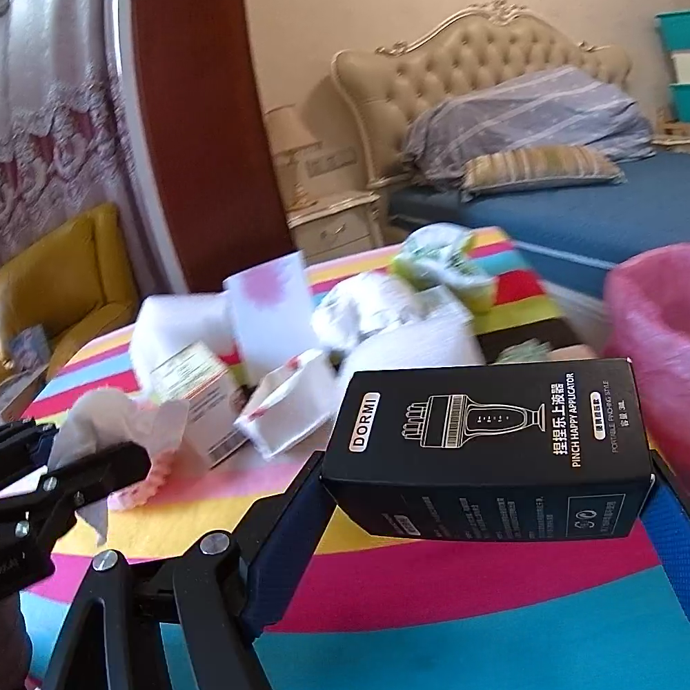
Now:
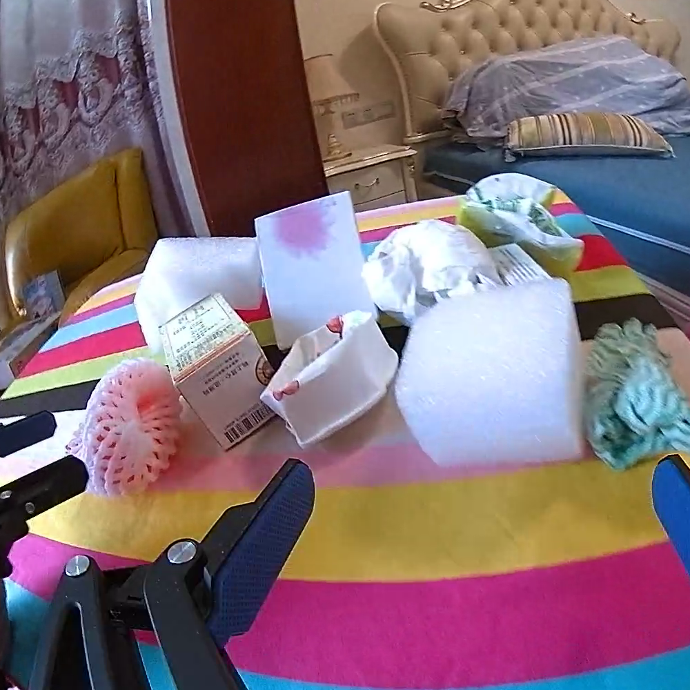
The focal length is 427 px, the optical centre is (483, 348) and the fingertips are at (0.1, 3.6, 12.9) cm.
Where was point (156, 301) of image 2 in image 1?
[148, 350]
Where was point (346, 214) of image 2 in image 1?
[298, 271]
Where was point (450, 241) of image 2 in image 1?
[382, 289]
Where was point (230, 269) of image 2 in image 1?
[209, 321]
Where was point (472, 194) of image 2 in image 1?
[405, 245]
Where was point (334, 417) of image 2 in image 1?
[293, 434]
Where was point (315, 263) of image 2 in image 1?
[275, 313]
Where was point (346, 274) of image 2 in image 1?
[300, 322]
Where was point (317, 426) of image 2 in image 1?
[280, 442]
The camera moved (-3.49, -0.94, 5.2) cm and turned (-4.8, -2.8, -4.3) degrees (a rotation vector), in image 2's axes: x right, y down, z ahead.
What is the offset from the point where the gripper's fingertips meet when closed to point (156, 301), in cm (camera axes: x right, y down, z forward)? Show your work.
Match in image 1: (148, 350)
Lens distortion: too large to triangulate
Depth ≈ 22.8 cm
Right of the camera ≈ -22.4 cm
Down from the camera ≈ -3.2 cm
From the fingertips = (right, down, depth) - fingertips = (-22.4, -3.2, 22.8) - (0.1, 3.6, 12.9) = (-22.5, -6.8, 9.9) cm
Between the fingers? no
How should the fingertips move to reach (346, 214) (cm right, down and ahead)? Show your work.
Match in image 1: (298, 271)
Lens distortion: too large to triangulate
Depth ≈ 25.1 cm
Right of the camera ≈ -8.7 cm
Down from the camera ≈ -8.5 cm
From the fingertips = (right, down, depth) - fingertips = (-8.7, -8.5, 25.1) - (0.1, 3.6, 12.9) = (-8.8, -12.1, 12.2) cm
Between the fingers? no
